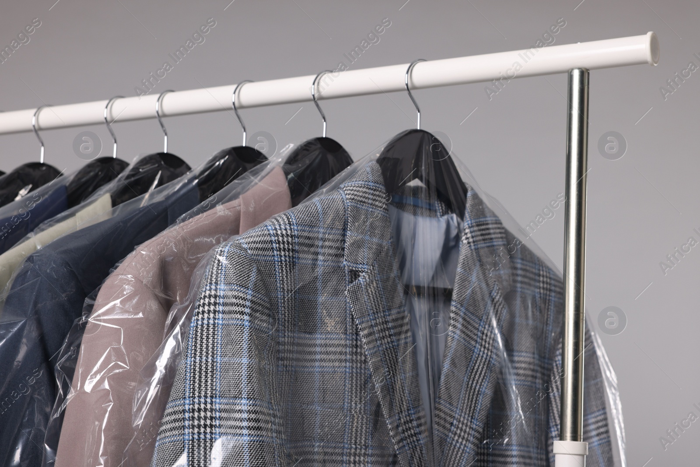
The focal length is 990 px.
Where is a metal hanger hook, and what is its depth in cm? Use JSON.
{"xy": [409, 90], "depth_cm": 97.3}
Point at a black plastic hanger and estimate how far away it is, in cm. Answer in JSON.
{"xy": [427, 171], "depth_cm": 96.8}
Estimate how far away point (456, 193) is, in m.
0.981
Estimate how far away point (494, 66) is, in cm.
90.1
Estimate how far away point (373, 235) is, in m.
0.906
